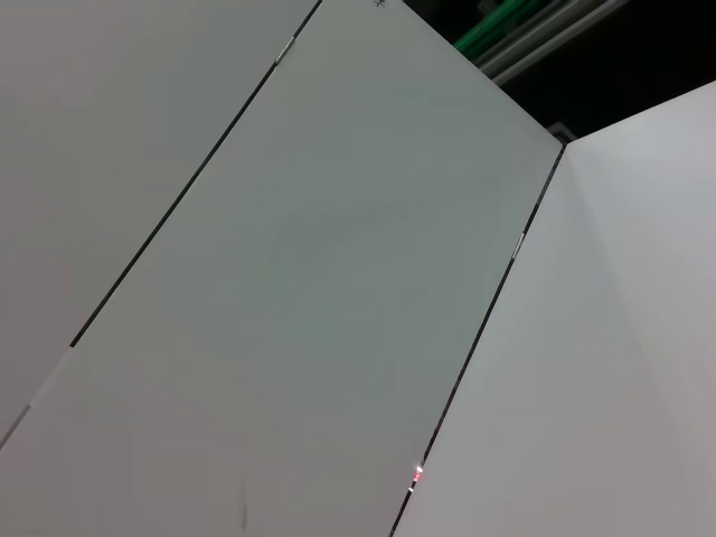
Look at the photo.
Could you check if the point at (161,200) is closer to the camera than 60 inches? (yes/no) Yes.
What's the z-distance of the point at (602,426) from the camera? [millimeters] About 584 millimeters.
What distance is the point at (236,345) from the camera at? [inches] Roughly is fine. 27 inches or so.
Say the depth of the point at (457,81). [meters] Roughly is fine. The point at (457,81) sits about 0.81 meters away.
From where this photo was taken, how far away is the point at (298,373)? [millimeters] 706 millimeters or so.
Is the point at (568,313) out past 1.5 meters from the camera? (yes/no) No.
